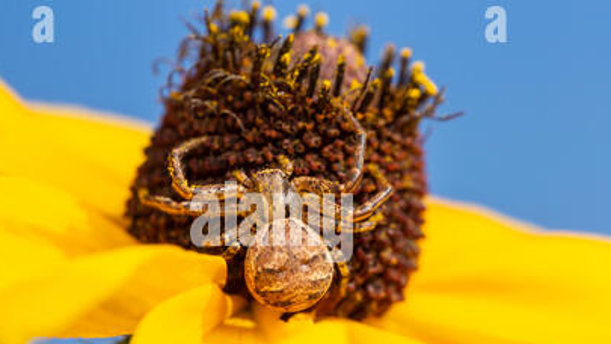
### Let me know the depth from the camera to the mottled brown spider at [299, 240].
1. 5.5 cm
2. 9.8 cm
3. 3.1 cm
1. 5.5 cm

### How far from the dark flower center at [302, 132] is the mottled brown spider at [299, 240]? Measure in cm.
0.8 cm

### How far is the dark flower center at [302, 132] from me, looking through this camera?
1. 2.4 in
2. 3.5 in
1. 2.4 in

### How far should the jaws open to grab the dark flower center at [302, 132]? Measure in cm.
1.4 cm

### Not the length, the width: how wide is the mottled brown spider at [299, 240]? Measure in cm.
1.0 cm

